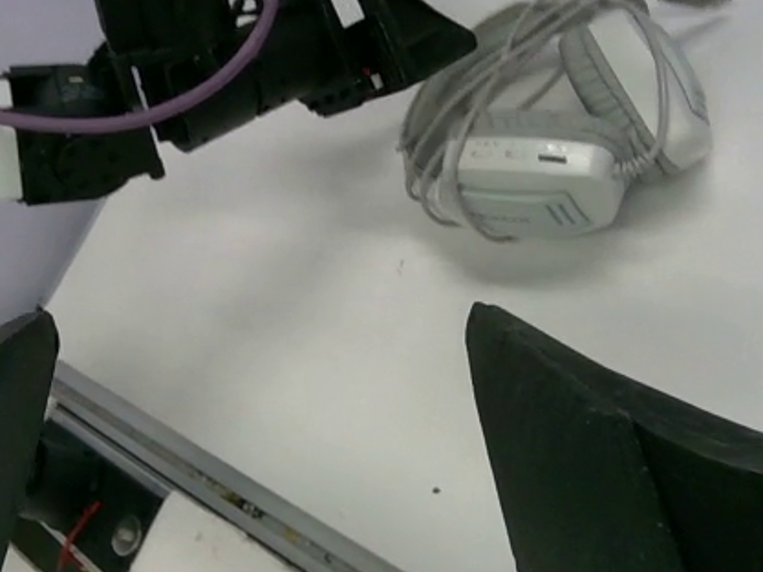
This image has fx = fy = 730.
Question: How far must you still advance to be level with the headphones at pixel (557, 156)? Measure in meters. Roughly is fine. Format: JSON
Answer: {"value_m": 0.21}

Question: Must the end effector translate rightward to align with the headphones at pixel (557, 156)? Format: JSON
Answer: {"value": true}

